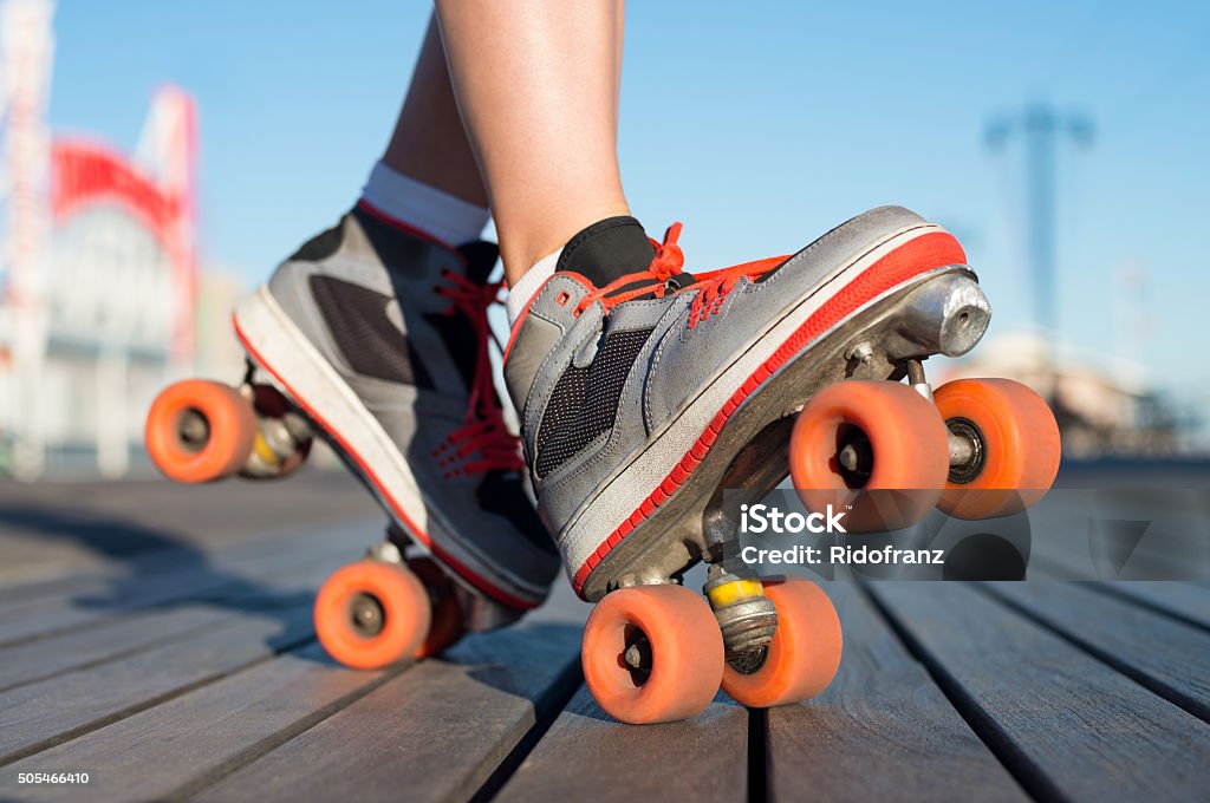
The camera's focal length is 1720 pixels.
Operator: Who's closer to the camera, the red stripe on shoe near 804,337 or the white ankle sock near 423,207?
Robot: red stripe on shoe
